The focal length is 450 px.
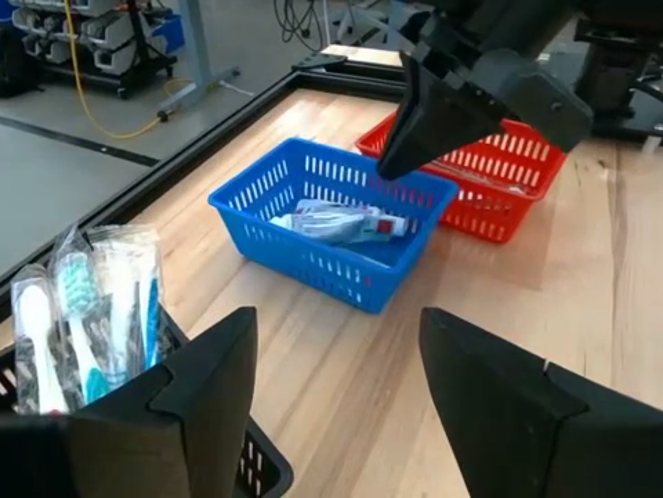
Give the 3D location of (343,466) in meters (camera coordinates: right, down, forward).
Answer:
(0.006, 0.115, 0.236)

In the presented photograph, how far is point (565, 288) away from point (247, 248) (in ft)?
0.774

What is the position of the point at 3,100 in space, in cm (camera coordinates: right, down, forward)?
(-219.2, -99.3, 282.2)

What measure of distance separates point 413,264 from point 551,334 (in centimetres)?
10.5

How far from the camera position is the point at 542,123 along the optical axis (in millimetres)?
207

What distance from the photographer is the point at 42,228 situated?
1.799m

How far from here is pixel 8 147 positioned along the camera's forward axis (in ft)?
7.669

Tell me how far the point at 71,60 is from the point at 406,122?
327.0 centimetres

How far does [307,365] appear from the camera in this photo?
284 mm

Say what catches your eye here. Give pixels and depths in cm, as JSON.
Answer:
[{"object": "wrapped toothbrushes", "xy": [87, 316], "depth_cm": 23.0}]

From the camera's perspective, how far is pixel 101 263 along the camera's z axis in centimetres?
24.5

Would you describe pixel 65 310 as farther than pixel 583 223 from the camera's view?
No

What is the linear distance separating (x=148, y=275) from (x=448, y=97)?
0.199 meters

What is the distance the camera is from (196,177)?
1.487ft

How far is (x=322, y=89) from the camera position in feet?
2.007

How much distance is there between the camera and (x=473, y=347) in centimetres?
8.2

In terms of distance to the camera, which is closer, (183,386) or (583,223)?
(183,386)

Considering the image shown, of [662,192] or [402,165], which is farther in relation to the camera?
[662,192]
